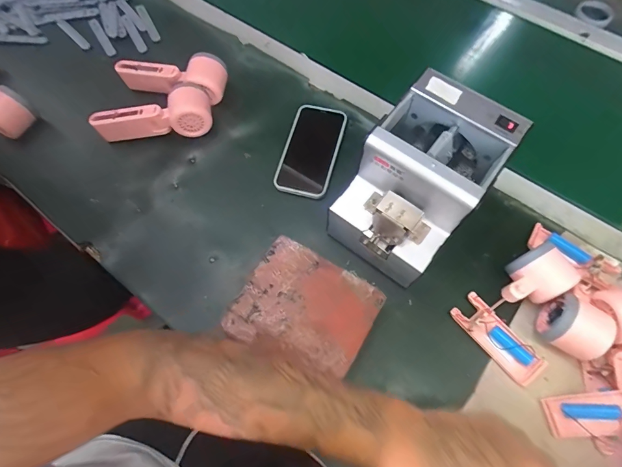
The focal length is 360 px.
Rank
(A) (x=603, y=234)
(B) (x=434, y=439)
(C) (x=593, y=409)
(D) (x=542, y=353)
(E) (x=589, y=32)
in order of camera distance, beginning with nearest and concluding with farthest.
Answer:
(B) (x=434, y=439) → (C) (x=593, y=409) → (D) (x=542, y=353) → (A) (x=603, y=234) → (E) (x=589, y=32)

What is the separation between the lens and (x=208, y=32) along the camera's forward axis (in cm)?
58.8

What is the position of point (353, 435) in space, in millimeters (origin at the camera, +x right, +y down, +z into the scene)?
(32, 156, 283)

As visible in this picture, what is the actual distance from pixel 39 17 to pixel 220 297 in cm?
55.8

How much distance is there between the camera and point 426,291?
452 mm

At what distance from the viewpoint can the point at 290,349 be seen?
1.270 ft

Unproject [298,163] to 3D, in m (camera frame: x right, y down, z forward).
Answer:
(-0.018, -0.098, 0.505)

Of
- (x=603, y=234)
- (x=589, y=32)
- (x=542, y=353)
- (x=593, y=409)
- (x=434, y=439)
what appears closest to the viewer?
(x=434, y=439)

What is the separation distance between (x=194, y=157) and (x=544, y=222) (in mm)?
482

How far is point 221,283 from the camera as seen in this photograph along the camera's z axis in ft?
1.516

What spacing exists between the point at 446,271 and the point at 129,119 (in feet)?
1.549

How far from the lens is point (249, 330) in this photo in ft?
1.303

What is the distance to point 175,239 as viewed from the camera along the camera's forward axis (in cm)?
47.7

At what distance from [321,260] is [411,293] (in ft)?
0.404

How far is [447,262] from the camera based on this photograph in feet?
1.539

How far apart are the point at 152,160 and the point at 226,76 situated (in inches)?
6.74

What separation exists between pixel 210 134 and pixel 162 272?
0.677 ft

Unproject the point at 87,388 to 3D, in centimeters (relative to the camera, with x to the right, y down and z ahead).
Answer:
(-16.1, 11.1, 26.0)

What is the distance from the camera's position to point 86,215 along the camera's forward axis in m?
0.481

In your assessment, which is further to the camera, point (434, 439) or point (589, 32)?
point (589, 32)

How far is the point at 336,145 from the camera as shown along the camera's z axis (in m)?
0.512

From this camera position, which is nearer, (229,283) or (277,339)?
(277,339)

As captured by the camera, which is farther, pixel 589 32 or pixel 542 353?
pixel 589 32
